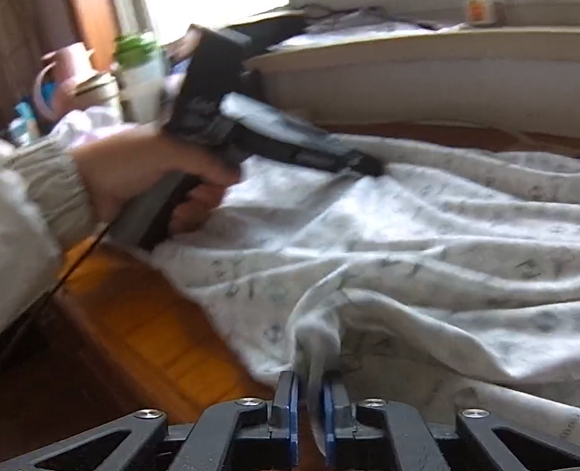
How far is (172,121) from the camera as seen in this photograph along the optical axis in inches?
11.16

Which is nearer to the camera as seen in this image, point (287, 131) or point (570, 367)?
point (570, 367)

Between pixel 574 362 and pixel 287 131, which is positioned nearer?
pixel 574 362

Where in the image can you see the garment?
[516,241]

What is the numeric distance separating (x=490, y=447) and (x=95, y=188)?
1.004ft

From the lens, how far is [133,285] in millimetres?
337

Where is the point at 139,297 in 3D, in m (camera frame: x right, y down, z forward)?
(-0.109, 0.044, 0.320)

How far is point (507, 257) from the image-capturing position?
0.194 m

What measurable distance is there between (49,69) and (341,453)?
41.66 inches

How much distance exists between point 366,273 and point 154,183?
0.189 meters

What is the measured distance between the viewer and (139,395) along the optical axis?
24.6 cm

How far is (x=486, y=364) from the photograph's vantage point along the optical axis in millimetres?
140

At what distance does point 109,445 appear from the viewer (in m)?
0.075

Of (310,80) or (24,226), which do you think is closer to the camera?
(24,226)

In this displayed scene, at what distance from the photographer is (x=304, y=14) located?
664 mm

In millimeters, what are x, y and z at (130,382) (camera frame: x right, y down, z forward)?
(-95, 86, 252)

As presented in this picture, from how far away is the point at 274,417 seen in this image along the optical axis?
9.6 centimetres

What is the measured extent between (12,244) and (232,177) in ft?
0.532
